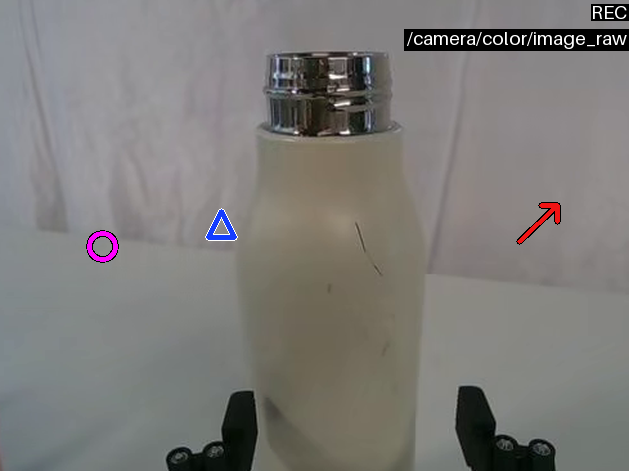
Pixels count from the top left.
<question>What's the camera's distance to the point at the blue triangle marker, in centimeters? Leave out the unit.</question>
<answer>65.6</answer>
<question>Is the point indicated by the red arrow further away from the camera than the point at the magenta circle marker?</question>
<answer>No.</answer>
